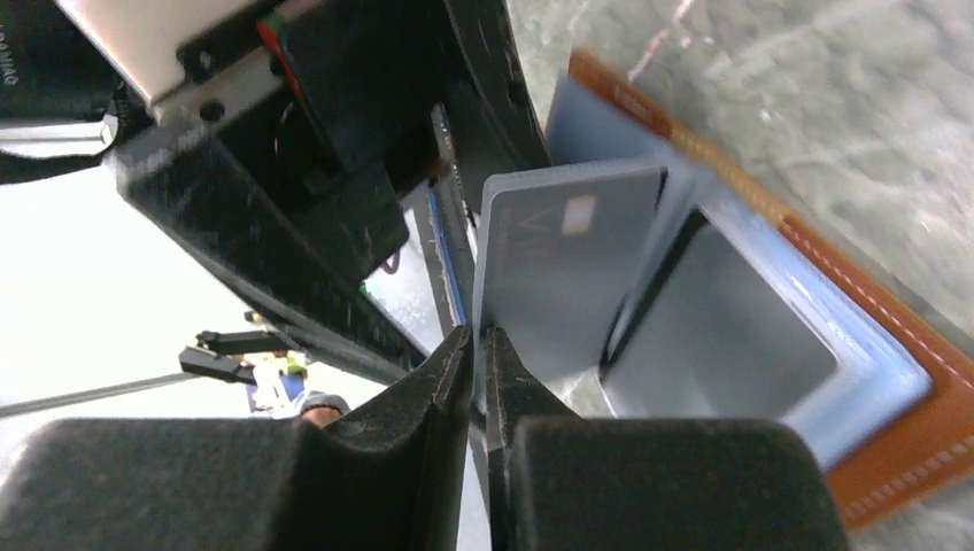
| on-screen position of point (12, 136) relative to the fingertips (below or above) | above |
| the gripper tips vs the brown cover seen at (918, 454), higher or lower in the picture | higher |
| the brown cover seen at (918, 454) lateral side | right |
